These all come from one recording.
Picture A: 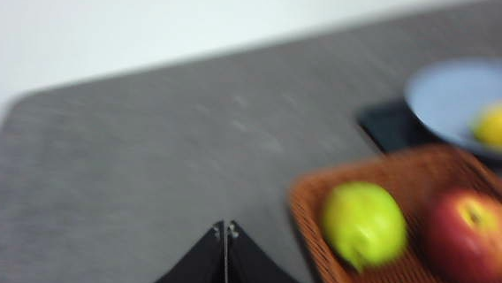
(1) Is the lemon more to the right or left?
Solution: right
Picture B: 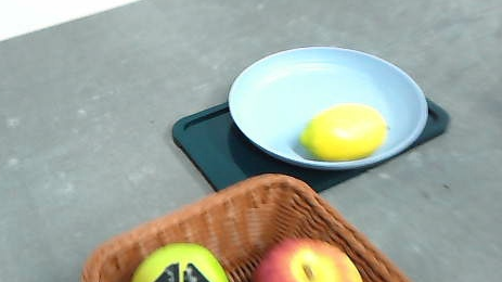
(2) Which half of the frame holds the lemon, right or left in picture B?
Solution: right
